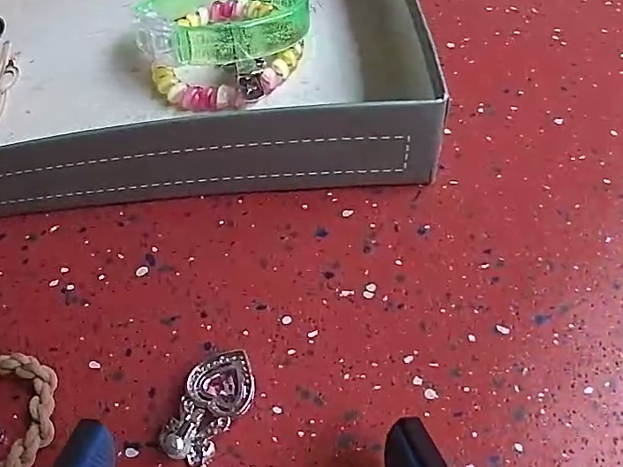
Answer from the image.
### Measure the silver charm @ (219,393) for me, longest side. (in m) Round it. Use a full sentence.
The real-world length of the silver charm @ (219,393) comes to approximately 0.03 m.

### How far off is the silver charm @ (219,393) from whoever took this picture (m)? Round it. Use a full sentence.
By my estimate, the silver charm @ (219,393) is 0.14 m from the camera.

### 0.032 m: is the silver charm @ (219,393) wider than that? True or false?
False

